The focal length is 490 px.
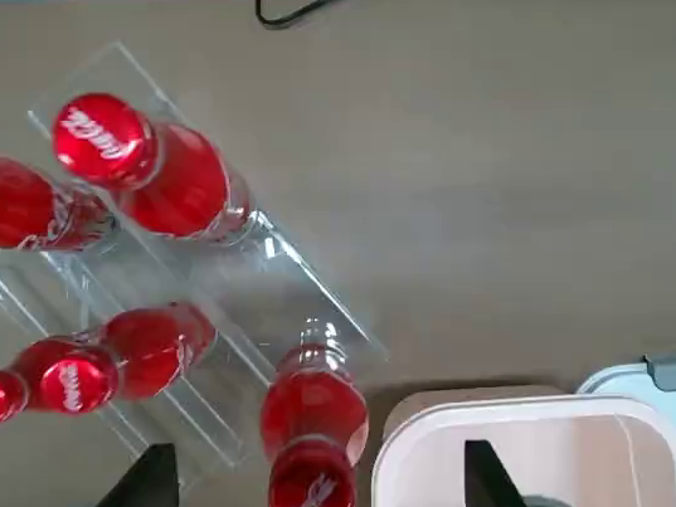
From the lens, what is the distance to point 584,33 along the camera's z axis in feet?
1.60

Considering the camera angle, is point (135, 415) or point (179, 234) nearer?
point (179, 234)

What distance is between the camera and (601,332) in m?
0.48

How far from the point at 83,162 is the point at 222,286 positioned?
33.3cm

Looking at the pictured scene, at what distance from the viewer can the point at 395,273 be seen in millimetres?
481

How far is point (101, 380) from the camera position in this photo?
210 mm

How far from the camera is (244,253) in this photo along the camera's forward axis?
477 mm

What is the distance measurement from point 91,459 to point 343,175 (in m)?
0.37

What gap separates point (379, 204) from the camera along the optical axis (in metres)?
0.48

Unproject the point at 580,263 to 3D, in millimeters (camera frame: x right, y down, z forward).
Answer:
(246, 10, 485)

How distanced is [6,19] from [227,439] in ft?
1.48

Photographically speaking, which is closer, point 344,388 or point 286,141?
point 344,388

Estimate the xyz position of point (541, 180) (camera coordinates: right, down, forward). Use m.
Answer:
(0.205, -0.073, 0.485)

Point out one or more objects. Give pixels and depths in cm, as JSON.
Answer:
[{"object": "Coca-Cola bottle", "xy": [311, 438], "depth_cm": 17.0}]

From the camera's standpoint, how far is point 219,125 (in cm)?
47.9

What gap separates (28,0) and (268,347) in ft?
1.31

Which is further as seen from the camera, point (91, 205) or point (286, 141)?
point (286, 141)

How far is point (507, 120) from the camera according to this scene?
1.593ft
